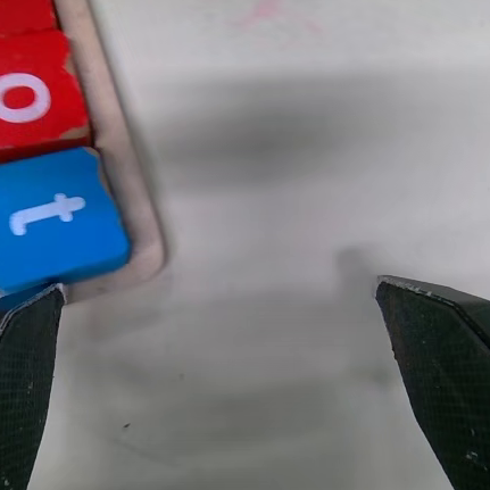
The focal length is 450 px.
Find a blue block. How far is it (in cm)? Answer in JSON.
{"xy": [51, 226], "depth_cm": 10.7}
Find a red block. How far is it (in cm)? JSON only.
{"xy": [16, 88], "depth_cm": 11.6}
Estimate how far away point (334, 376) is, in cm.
12.4
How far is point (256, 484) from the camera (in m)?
0.117
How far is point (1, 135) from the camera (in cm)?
11.2
